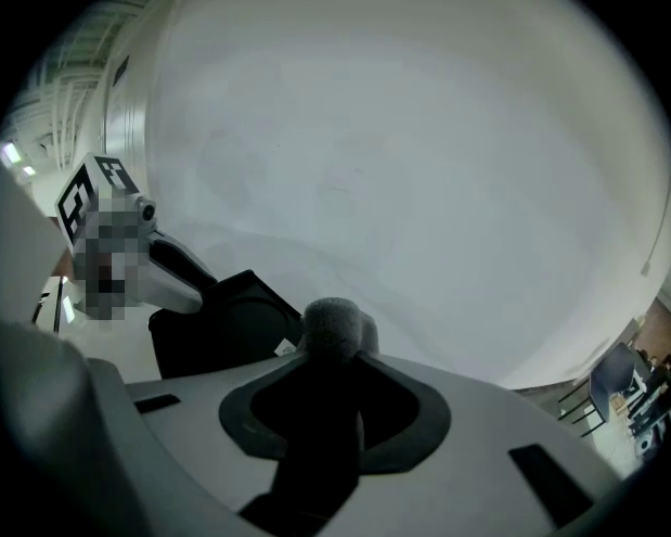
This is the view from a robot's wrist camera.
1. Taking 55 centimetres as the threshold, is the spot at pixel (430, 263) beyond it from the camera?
No.
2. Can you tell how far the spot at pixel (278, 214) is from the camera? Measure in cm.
Approx. 42.5 centimetres.
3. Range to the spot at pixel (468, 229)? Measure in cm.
Approx. 33.8 centimetres.
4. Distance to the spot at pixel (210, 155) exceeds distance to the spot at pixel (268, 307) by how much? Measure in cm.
Approx. 18.1 centimetres.
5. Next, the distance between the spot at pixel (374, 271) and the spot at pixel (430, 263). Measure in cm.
Approx. 15.8 centimetres.
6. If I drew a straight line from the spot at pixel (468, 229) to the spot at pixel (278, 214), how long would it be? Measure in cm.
Approx. 50.3 centimetres.
